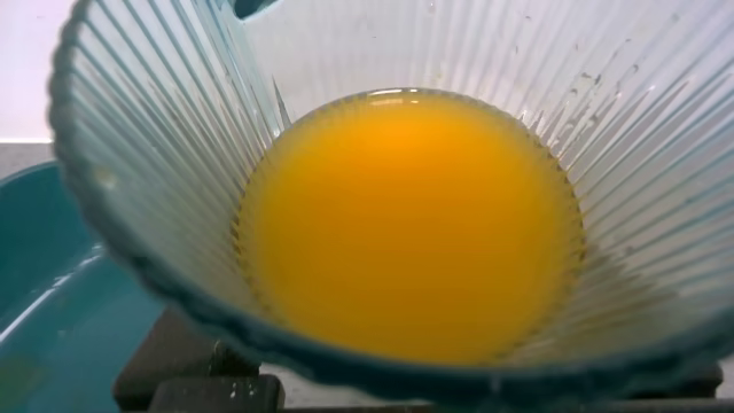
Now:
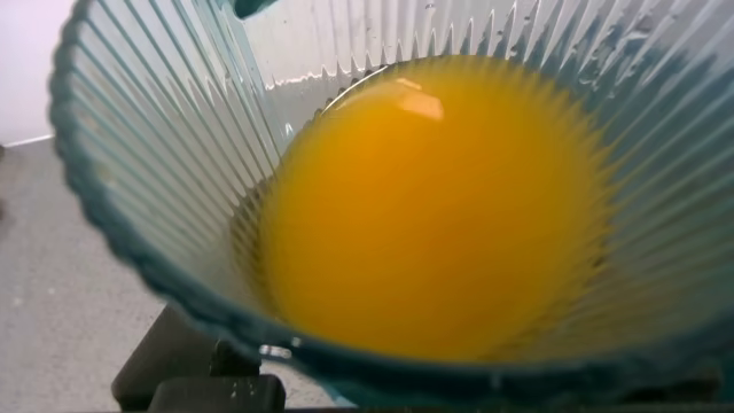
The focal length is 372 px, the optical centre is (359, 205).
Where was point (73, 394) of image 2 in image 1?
out of view
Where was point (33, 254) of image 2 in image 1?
out of view
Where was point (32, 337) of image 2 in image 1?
out of view
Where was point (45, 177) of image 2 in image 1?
out of view
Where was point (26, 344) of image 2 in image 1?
out of view
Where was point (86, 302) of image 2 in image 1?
out of view
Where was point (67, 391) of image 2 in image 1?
out of view
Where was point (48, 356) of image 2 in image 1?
out of view
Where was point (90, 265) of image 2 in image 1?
out of view
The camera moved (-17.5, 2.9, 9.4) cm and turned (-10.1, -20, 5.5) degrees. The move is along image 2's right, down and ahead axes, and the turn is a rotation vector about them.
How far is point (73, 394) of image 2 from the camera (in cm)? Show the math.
In image 1: out of view, so can't triangulate
Depth ≈ 37.3 cm
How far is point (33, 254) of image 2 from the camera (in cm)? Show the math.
In image 1: out of view, so can't triangulate
Depth ≈ 51.7 cm
